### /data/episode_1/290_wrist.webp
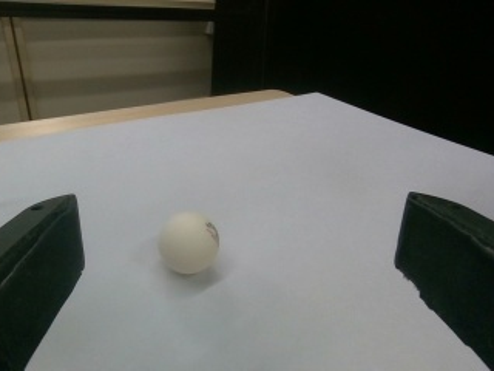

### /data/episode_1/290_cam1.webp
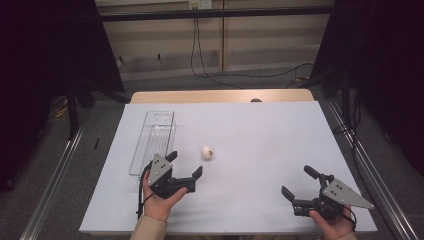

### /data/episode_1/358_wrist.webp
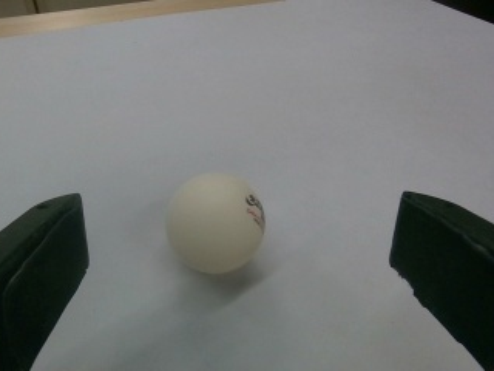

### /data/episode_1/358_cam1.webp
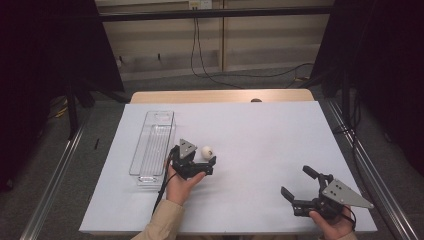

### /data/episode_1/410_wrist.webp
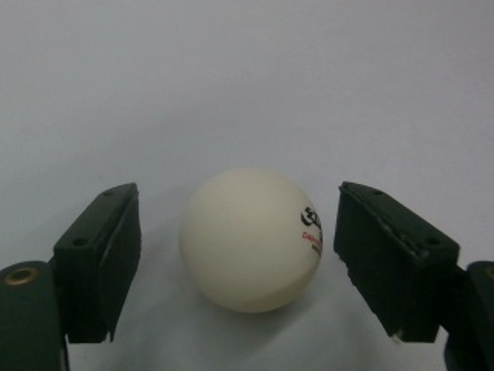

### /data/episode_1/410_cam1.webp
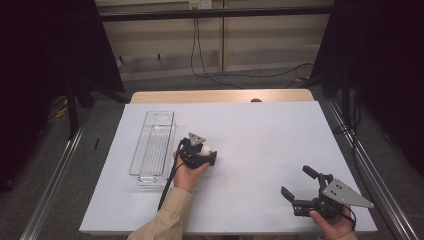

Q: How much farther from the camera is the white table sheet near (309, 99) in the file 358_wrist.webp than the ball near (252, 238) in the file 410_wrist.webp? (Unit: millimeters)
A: 166
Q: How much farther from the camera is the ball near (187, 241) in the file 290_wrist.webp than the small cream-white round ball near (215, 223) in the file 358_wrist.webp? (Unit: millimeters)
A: 85
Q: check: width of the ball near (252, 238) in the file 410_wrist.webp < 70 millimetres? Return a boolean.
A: true
